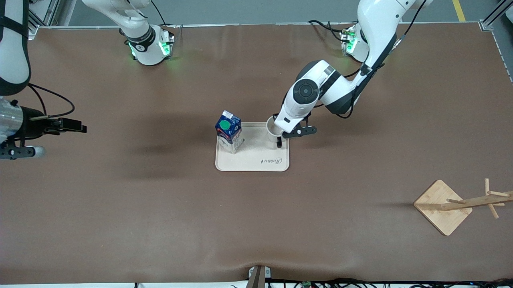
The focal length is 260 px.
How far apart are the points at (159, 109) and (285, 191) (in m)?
0.668
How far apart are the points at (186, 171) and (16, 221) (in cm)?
68.4
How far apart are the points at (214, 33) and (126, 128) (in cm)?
63.4
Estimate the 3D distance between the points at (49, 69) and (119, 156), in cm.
62.0
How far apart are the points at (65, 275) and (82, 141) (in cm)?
52.7
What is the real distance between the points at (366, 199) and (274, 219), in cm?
37.2
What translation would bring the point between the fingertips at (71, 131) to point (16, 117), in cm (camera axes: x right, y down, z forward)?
1.4, -2.1, -19.6
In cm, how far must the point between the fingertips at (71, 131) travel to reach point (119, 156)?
35.5
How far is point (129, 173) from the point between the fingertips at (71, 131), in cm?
36.2
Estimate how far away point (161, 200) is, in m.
1.056
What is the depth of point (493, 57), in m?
1.278
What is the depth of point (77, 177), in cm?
109.8
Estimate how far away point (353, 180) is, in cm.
106.7
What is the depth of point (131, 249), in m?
0.993
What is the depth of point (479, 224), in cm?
99.6
